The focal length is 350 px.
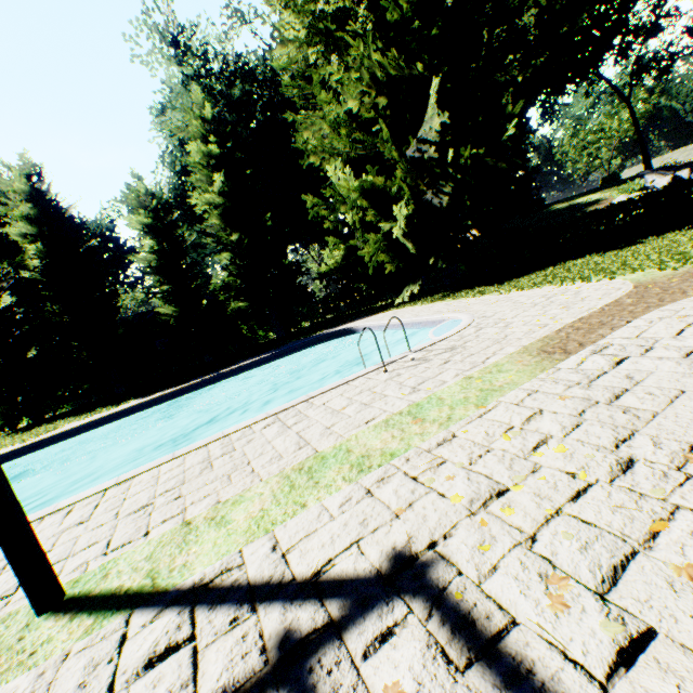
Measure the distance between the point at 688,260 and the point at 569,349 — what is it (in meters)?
5.97

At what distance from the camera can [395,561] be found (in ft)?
7.37

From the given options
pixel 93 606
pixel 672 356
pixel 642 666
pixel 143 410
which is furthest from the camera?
pixel 143 410

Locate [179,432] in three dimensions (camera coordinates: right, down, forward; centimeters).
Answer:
(-714, 367, 1478)

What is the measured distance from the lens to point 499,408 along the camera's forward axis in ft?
12.6

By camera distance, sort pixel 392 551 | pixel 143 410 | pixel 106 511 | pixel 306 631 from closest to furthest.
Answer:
1. pixel 306 631
2. pixel 392 551
3. pixel 106 511
4. pixel 143 410

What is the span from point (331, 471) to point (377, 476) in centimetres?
60

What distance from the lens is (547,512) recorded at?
2.24 m

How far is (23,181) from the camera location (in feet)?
60.3

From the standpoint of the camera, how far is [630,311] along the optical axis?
5.74 metres

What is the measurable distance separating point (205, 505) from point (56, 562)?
156 centimetres

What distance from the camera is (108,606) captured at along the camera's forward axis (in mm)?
2701

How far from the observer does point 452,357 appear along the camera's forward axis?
250 inches

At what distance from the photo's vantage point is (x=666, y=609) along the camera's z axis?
1.53 meters

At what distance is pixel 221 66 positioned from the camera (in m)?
30.7

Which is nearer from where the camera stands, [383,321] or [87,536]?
[87,536]

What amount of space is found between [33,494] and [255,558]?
50.1 ft

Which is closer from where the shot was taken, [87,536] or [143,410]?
[87,536]

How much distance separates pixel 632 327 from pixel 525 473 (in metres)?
3.78

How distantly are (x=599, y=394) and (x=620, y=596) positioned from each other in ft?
7.60

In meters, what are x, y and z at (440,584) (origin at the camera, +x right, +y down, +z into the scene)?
(0.54, 1.36, 1.99)

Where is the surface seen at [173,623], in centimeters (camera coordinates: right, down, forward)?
(-116, 186, 233)

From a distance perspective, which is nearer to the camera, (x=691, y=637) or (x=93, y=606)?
(x=691, y=637)
